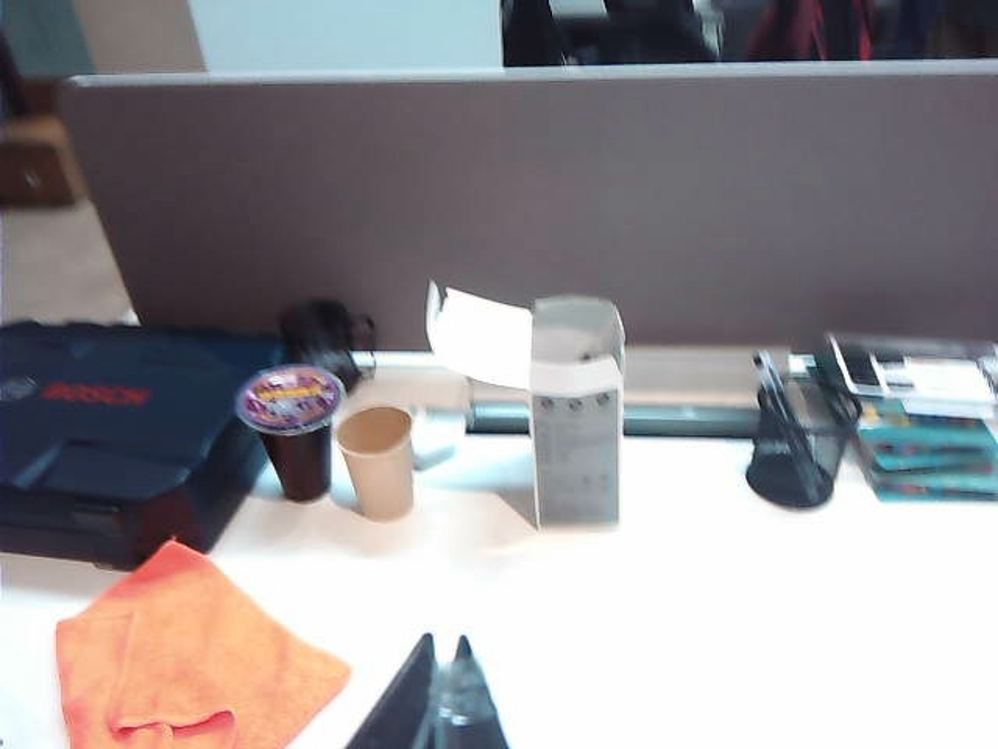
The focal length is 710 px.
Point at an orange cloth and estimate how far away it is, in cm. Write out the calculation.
Position in the image: (189, 663)
Endpoints: (55, 646), (315, 646)
Size in the image = 315 - 55 = 260 px
True size: about 21.3 cm
Distance = focal length * true size / size in the image = 710 * 21.3 / 260 = 58.2 cm
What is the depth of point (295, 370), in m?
0.69
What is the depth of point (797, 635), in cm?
56.8
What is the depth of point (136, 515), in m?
0.61
